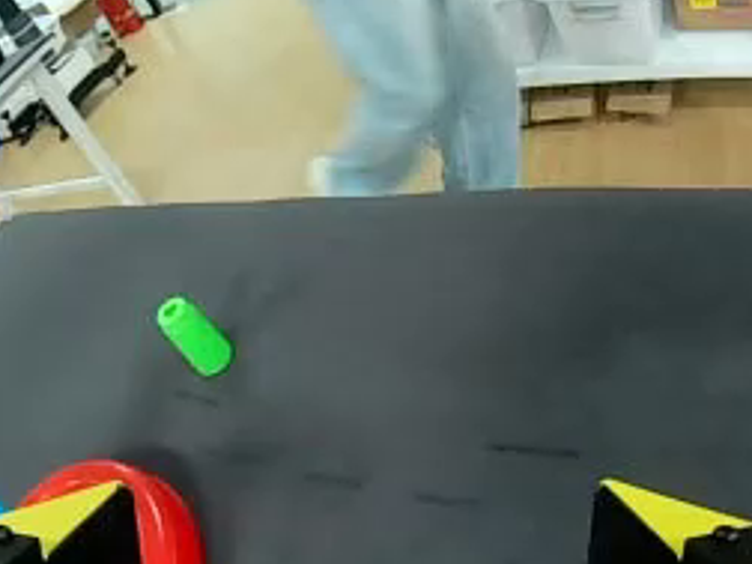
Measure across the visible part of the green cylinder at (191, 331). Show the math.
Real span ≈ 5.9 cm
Endpoints: (166, 301), (223, 370)
Span in the image = √((223 − 166)² + (370 − 301)²) = 89 px
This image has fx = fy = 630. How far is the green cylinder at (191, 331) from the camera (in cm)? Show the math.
Distance from the camera = focal length × real span / span in the image = 630 × 5.9 / 89 = 41.8 cm
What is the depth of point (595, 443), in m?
0.281
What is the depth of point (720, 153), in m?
1.252
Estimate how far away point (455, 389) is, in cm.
33.3
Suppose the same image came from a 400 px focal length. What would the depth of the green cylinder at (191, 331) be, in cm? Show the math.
Distance from the camera = focal length × real span / span in the image = 400 × 5.9 / 89 = 26.5 cm
